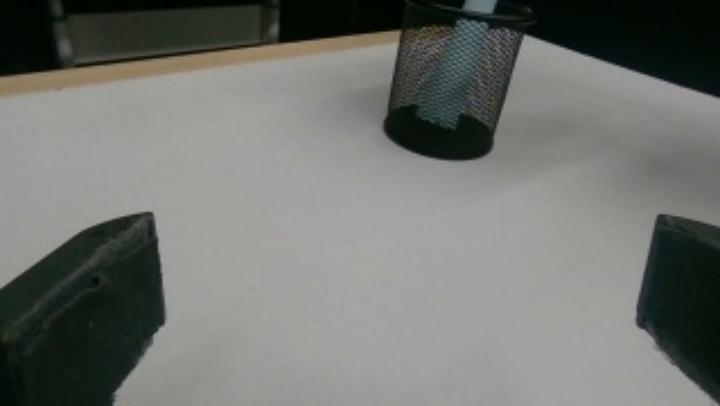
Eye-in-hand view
(1) Can you tell how much farther the camera is from the point at (332,5) than from the point at (463,213)? Give it in centimetres. Format: JSON
Solution: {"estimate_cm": 178.4}
(2) Depth reading at the point at (159,373)? Give it in centimetres. Format: JSON
Solution: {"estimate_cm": 17.4}
(3) If I'm looking through this camera, how far away is the cup near (454,71)? Give it in centimetres. Format: JSON
Solution: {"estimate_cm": 31.2}
(4) i need the depth for the point at (371,287)
Give it in centimetres. Format: JSON
Solution: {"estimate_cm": 22.8}
(5) Give me the range from the camera to the point at (362,48). Give it in centimetres. Format: JSON
Solution: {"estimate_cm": 53.6}
(6) Find the depth of the point at (224,159). Give it in centimetres. Format: JSON
Solution: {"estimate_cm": 30.3}
(7) What's the depth of the point at (299,159) in this frame? Give it in centimetres. Format: JSON
Solution: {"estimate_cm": 31.5}
(8) How far is it from the point at (159,373) over to the cup near (454,71)? Give it in centimetres. Format: JSON
Solution: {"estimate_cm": 23.9}
